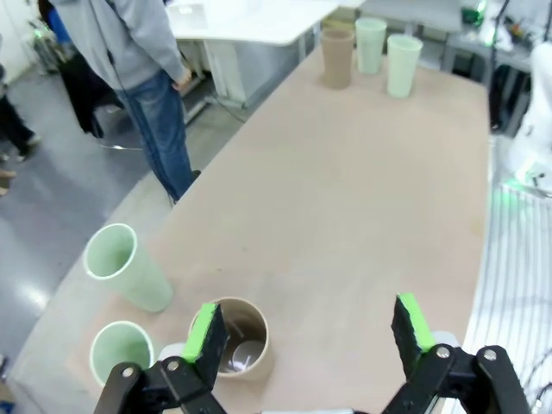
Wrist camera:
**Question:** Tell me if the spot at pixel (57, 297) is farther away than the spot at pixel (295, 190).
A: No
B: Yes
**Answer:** B

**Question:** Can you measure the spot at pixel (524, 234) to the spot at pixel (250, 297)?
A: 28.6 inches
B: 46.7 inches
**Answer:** A

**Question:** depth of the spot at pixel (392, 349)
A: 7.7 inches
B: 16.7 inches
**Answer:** B

